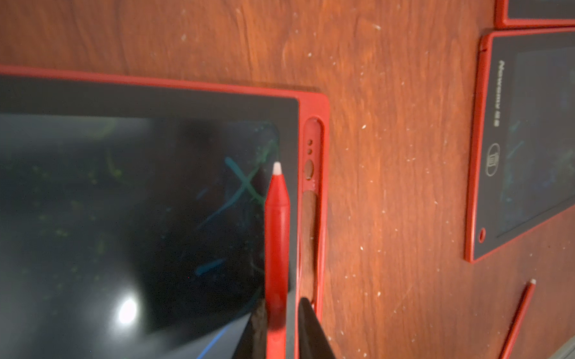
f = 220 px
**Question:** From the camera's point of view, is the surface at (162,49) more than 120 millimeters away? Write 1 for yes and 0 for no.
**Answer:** 0

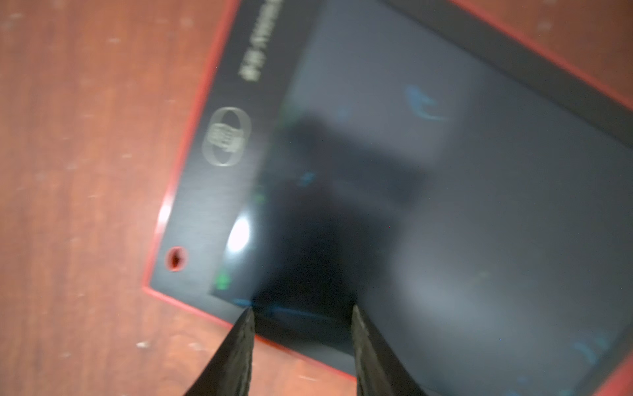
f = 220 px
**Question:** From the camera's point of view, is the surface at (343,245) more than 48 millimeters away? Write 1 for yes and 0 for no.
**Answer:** 1

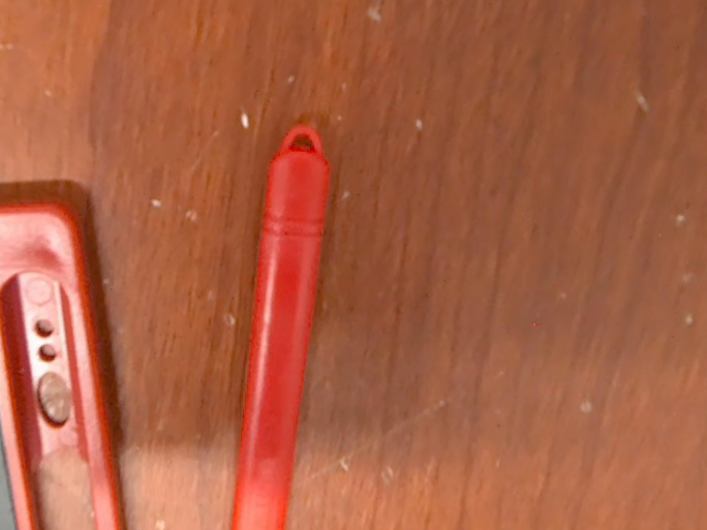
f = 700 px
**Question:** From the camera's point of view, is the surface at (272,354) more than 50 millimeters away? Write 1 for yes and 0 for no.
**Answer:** 1

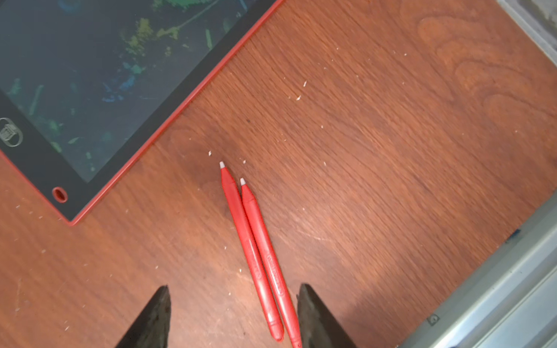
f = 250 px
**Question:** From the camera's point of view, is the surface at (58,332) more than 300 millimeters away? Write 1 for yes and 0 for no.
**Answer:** 0

